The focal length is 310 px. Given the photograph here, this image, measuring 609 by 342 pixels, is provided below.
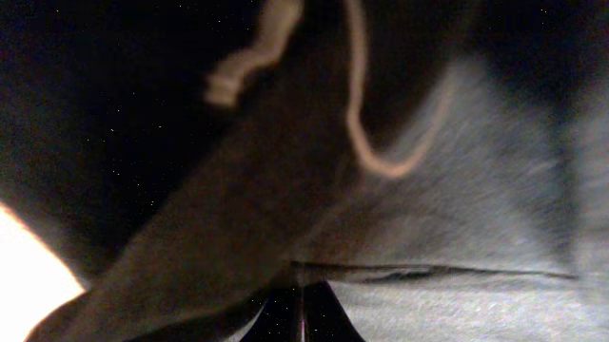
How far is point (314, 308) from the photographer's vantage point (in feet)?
0.22

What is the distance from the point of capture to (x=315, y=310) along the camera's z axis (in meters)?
0.07
